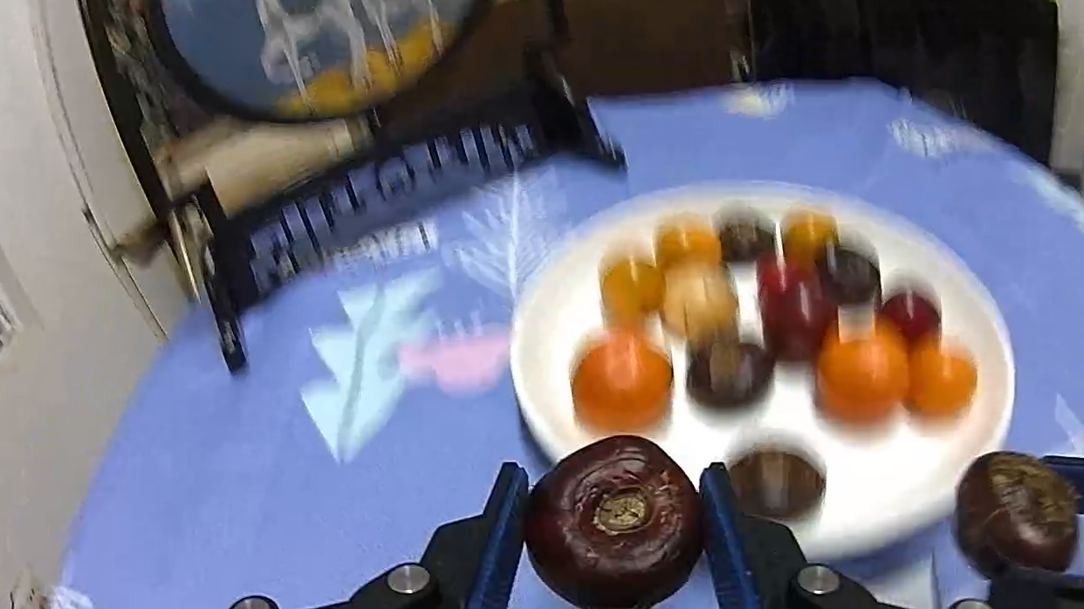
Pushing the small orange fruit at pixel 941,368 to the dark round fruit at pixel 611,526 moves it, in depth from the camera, closer
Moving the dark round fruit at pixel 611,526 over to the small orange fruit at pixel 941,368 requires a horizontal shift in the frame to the right.
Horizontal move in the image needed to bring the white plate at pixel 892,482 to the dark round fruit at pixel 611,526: left.
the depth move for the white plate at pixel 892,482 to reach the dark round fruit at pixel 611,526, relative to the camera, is closer
